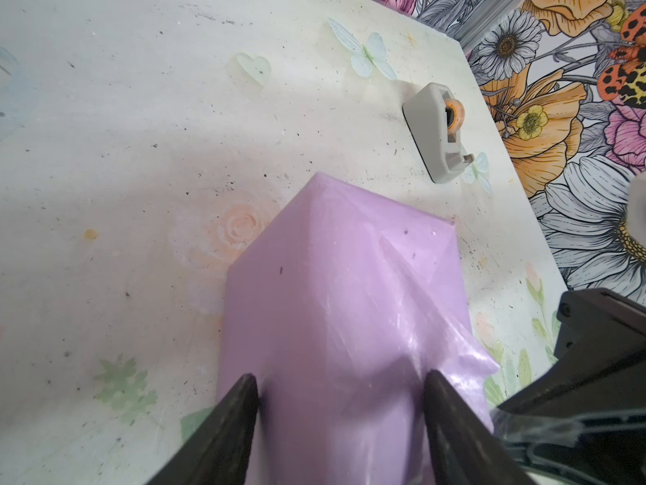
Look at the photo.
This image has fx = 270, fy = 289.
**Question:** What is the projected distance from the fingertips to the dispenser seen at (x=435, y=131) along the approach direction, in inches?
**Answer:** Approximately 12.4 inches

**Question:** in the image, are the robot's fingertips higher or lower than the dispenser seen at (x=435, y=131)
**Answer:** Lower

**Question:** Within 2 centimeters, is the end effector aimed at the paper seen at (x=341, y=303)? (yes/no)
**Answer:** No

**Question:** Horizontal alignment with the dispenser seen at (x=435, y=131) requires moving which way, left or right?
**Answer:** Right

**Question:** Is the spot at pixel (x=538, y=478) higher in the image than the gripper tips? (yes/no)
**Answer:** No

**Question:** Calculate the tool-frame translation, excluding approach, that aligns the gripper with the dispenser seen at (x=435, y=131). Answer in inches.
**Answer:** 5.1 inches to the right / 1.6 inches up

